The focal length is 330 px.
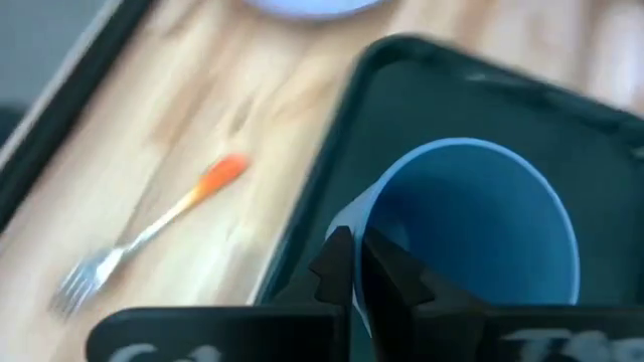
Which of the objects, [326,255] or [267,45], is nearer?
[326,255]

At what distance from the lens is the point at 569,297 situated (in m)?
0.104

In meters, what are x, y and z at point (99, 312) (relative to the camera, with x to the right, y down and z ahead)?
(-0.195, 0.110, 0.278)

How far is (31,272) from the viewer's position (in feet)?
0.927

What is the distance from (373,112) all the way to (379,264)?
280 millimetres

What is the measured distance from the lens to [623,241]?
0.322 m

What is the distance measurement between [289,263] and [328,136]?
0.407 feet

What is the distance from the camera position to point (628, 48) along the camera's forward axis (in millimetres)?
383

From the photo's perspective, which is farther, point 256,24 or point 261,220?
point 256,24

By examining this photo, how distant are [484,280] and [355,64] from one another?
0.842 ft

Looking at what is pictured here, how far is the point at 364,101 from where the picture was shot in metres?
0.341

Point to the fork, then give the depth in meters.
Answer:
(104, 263), 0.287 meters

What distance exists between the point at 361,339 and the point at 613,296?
245mm

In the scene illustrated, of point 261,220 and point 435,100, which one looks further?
point 435,100

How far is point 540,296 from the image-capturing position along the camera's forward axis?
0.113 metres

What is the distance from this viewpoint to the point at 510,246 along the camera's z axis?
0.129m

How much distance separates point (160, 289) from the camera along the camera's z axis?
0.286m

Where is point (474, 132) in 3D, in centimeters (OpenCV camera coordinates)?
(15.7, -5.5, 34.1)
